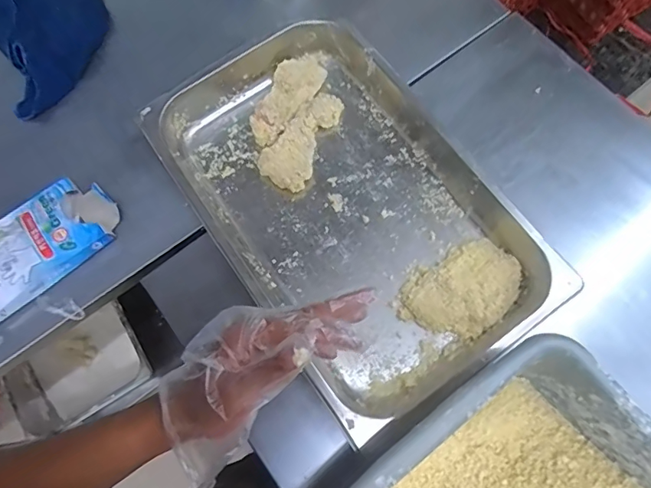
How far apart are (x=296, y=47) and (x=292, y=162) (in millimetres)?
190

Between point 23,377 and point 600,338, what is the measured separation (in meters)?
1.245

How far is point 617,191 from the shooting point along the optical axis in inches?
25.94

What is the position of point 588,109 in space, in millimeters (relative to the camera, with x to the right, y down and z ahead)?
(389, -198, 687)

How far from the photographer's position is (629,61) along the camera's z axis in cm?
159.8

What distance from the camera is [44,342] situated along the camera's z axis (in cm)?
61.0

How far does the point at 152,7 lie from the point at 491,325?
915mm

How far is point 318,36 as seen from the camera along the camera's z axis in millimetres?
686

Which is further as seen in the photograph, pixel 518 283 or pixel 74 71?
pixel 74 71

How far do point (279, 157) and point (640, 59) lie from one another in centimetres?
156.3

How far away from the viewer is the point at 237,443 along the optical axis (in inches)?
12.46

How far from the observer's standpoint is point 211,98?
0.669 meters

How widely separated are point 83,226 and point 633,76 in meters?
1.778

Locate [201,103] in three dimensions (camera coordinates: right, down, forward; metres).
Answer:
(-0.177, -0.201, 0.663)

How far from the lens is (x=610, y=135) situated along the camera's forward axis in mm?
679

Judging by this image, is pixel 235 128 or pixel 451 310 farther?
pixel 235 128

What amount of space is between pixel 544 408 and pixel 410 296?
193mm

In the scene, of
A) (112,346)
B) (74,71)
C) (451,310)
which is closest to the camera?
(451,310)

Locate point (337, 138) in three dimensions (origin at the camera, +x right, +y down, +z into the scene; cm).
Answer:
(1.7, -15.5, 68.0)

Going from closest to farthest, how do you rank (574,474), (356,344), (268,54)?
(356,344), (574,474), (268,54)

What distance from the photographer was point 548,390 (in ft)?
1.681

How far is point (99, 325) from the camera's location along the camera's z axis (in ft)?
4.184
